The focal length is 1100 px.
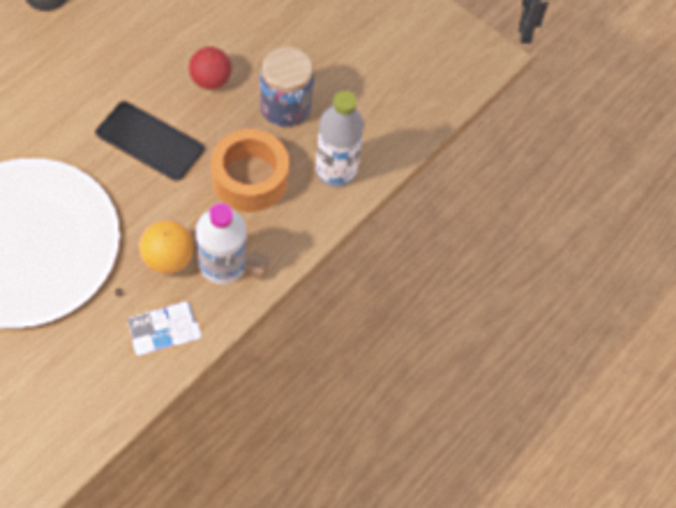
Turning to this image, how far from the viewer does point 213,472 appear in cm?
220.1

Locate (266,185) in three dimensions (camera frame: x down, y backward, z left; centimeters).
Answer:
(-9.4, -150.3, 9.9)

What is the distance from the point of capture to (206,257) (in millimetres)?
1426

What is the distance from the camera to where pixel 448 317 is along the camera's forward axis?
2.393 m

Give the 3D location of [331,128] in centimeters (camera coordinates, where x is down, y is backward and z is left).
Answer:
(-16.7, -145.0, 1.0)

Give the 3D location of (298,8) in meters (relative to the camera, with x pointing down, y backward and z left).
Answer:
(-0.387, -1.711, 0.062)

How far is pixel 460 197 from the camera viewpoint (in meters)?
2.534

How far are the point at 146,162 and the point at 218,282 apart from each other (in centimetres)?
21.5

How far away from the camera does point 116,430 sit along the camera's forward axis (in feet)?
4.529

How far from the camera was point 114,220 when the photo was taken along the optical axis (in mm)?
1499

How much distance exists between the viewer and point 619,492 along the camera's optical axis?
7.362 ft

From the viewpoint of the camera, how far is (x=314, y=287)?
7.882 ft

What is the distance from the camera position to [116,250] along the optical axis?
1.479 m
